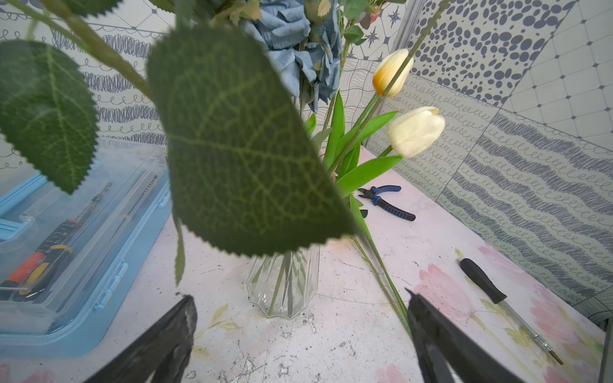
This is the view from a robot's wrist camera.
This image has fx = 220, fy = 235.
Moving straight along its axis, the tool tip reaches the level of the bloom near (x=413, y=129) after 5 in.
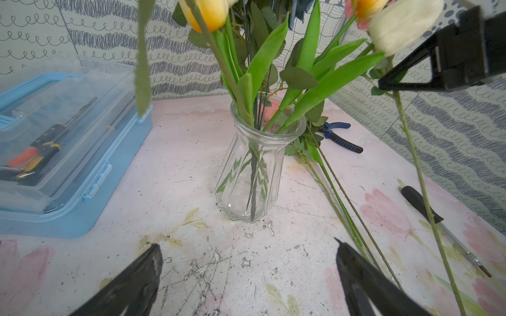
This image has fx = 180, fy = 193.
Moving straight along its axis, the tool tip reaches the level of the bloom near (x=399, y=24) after 4 in.
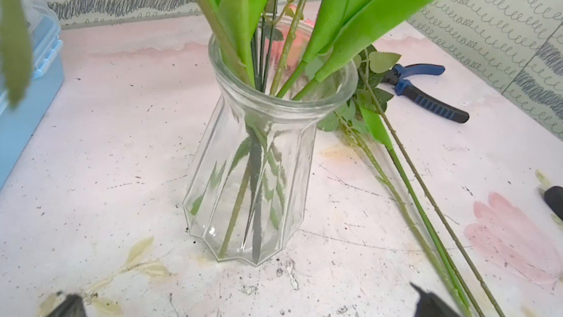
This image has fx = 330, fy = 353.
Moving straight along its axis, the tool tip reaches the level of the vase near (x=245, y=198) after 5 in.
